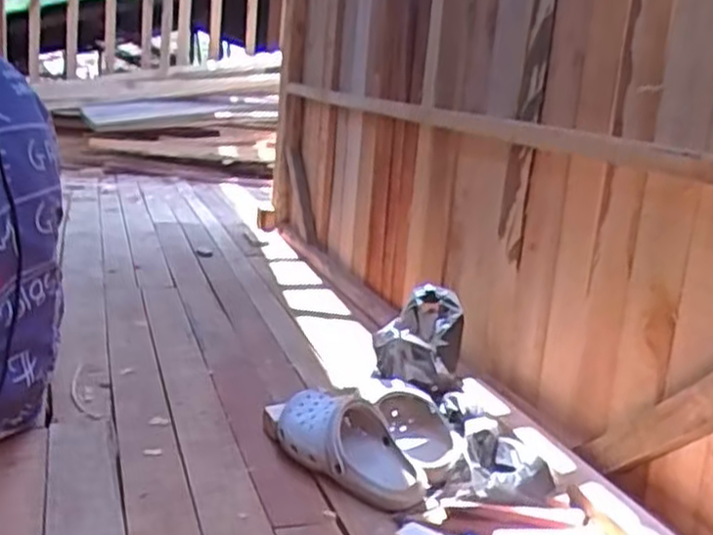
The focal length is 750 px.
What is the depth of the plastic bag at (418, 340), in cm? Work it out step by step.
Edges: (430, 283), (430, 395)
Physical span ≈ 19.3 cm
Apparent span = 395 - 283 = 112 px
Distance = focal length · physical span / apparent span = 750 · 19.3 / 112 = 129.2 cm
